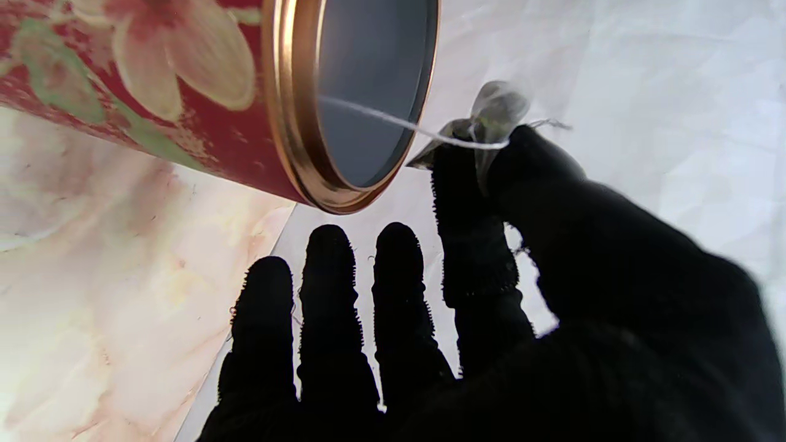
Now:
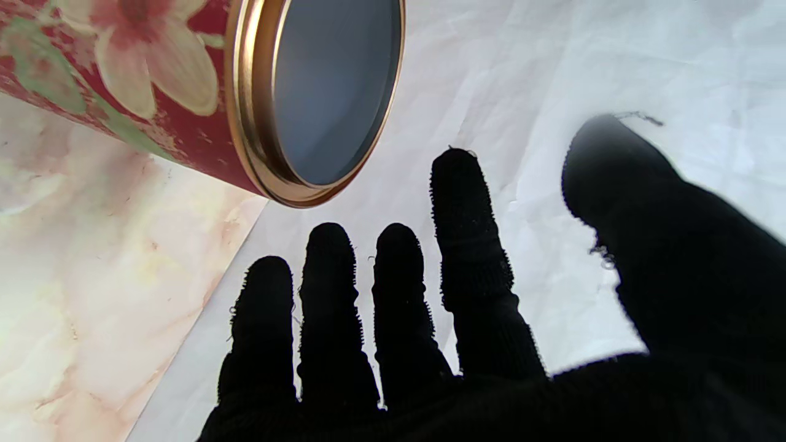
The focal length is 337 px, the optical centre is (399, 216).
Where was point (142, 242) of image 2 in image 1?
[170, 261]
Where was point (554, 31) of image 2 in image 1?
[576, 17]
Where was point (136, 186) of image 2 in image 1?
[161, 203]
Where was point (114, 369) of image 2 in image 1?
[147, 393]
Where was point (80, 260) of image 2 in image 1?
[108, 283]
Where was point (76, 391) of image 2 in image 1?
[111, 418]
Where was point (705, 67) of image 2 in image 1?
[744, 42]
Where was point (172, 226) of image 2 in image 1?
[199, 242]
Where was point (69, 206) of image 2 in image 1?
[96, 228]
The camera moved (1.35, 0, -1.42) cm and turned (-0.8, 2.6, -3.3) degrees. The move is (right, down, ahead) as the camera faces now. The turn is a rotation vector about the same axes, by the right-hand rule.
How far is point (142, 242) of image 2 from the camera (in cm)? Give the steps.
In image 1: (170, 261)
Lens distortion: small
Without the rotation = (170, 261) rotated by (0.8, -2.6, 3.3) degrees = (145, 244)
Disparity in x = 145 − 142 = 3 px, too small to triangulate
Estimated depth ≈ 25.6 cm
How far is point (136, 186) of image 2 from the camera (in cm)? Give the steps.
In image 1: (161, 203)
Lens distortion: small
Without the rotation = (161, 203) rotated by (0.8, -2.6, 3.3) degrees = (138, 183)
Disparity in y = 183 − 186 = -3 px, too small to triangulate
Estimated depth ≈ 23.6 cm
